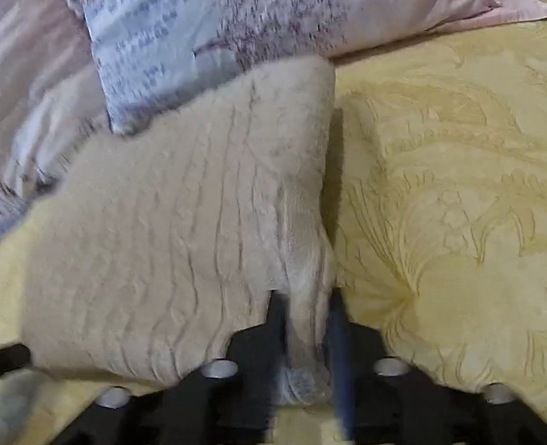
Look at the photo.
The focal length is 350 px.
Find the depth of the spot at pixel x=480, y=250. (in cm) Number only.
13.6
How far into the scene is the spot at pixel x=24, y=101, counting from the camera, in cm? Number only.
36.2
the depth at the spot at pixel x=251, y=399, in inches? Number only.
2.8
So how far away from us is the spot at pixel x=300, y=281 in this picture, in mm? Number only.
116
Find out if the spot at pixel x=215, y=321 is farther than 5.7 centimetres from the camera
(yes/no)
Yes.
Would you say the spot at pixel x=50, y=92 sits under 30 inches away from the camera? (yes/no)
Yes.
